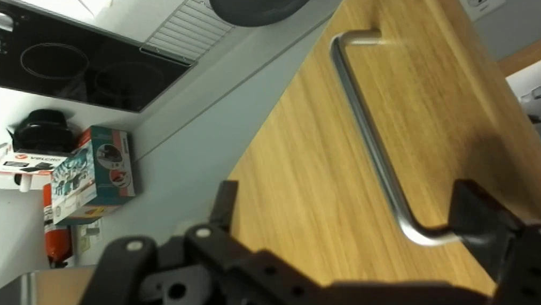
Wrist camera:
Tell me how far into the scene pixel (531,88) sits, measured from the camera.
0.401 metres
From the camera, how far is pixel (391,292)?
0.094 metres
Camera distance of pixel (251,23)?
0.963 metres
Please tell me the depth of pixel (158,47) as seen from the camera.
1.005 metres
How far does the camera sit from pixel (486,38)?
0.705 metres
Measure how far pixel (531,88) and pixel (251,23) are from each other.
0.692 metres
how far away is pixel (213,123) from the camera in this shot
1.131 metres
